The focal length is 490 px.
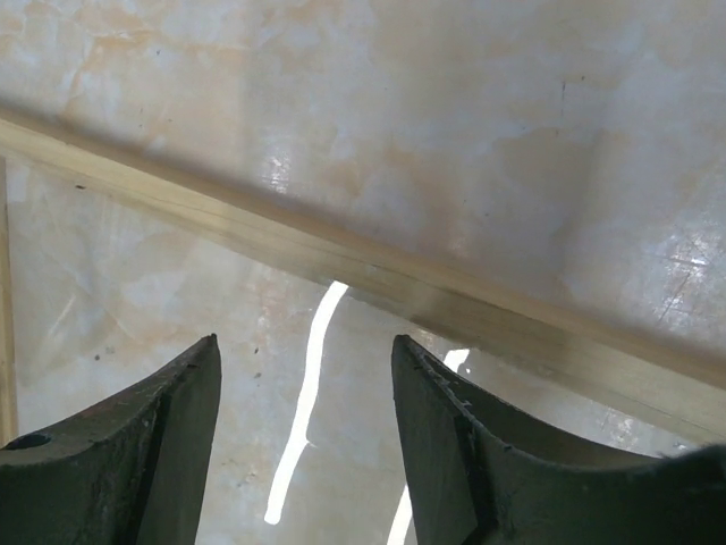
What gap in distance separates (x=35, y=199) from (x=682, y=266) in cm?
25.5

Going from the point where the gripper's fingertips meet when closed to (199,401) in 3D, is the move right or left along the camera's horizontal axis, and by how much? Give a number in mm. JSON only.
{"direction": "left", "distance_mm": 21}

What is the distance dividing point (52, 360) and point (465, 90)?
9.64 inches

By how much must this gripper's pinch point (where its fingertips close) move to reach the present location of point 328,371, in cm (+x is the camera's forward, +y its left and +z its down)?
(3.6, -0.4, 1.6)

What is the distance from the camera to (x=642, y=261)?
13.6cm

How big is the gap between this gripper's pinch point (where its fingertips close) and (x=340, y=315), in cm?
2.9

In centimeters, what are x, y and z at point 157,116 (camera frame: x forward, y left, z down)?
(18.0, 7.8, -5.9)

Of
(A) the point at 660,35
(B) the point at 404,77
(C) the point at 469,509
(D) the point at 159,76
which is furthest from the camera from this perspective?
(D) the point at 159,76

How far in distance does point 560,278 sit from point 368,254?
5.7 centimetres

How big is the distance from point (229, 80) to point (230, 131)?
0.017m

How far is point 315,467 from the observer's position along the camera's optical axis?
0.199 metres

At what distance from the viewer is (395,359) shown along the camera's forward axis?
5.66 inches

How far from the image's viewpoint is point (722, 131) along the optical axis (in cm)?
12.3

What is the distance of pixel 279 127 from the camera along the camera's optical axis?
163mm

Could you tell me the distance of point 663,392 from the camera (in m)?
0.139

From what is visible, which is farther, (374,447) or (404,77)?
(374,447)

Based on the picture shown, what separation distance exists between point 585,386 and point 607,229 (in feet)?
0.152

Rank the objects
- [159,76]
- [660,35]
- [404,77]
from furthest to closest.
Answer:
[159,76], [404,77], [660,35]

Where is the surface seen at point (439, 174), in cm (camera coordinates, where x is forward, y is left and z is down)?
(14.9, -2.2, -2.9)

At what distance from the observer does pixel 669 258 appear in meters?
0.134

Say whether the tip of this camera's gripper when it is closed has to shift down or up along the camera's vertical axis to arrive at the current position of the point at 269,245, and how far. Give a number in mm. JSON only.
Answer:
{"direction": "up", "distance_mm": 31}

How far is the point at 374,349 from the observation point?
0.173 meters

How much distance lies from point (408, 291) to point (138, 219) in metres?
0.119

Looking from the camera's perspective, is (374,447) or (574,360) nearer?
(574,360)

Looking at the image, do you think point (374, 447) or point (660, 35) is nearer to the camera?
point (660, 35)

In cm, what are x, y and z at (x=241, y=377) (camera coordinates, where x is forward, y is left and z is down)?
(20.1, 5.1, 4.4)

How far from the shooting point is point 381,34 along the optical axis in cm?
14.4
